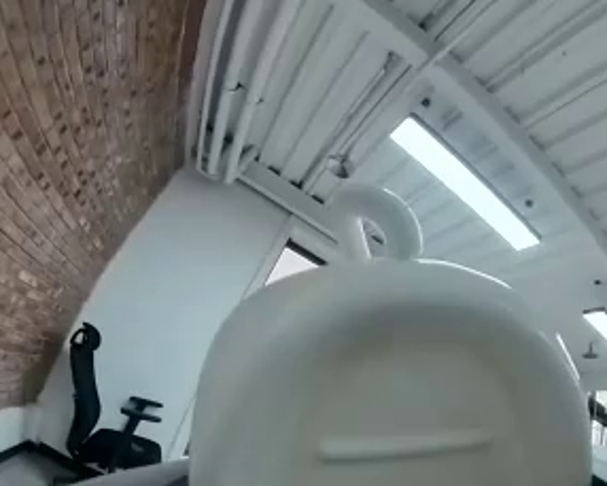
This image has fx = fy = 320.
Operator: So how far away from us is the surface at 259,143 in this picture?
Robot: 2.77 m
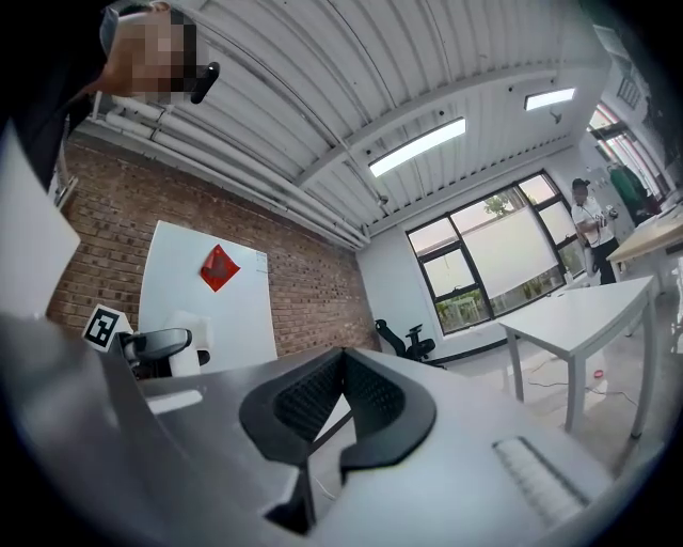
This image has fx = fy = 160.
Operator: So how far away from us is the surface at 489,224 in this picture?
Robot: 2.35 m
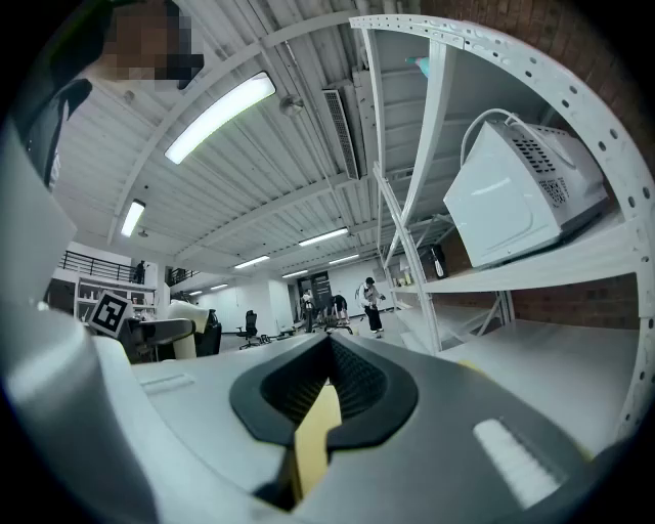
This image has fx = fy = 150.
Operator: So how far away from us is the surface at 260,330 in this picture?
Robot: 4.27 m
